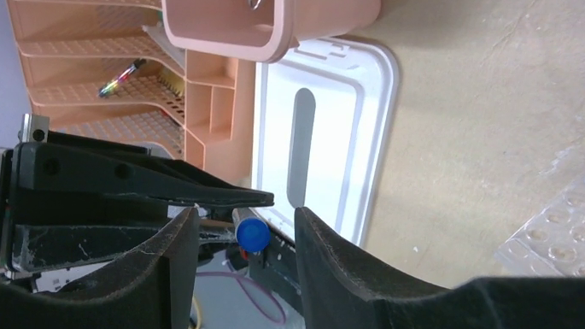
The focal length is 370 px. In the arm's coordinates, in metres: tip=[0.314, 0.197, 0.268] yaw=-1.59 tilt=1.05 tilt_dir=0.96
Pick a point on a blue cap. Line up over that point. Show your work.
Blue cap: pixel (251, 233)
Where the gripper would land: (520, 122)
Gap right in the picture ≈ 0.002 m
Gap up in the picture ≈ -0.009 m
Picture right, in the arm's axes = (cos(yaw), sin(yaw)) = (cos(-1.59), sin(-1.59)) = (-0.019, -1.000)
Picture up, in the arm's axes = (-sin(yaw), cos(yaw)) = (1.000, -0.019)
Move = gap right * picture right + gap up * picture up = 0.002 * (-0.019, -1.000) + (-0.009) * (1.000, -0.019) = (-0.009, -0.002) m
Goal = tip + move = (0.314, 0.197) + (-0.009, -0.002) = (0.305, 0.195) m
Distance to move = sqrt((-0.009)^2 + (-0.002)^2) = 0.009 m
Lined up before the move (within 0.02 m)? 0.009 < 0.02, so yes
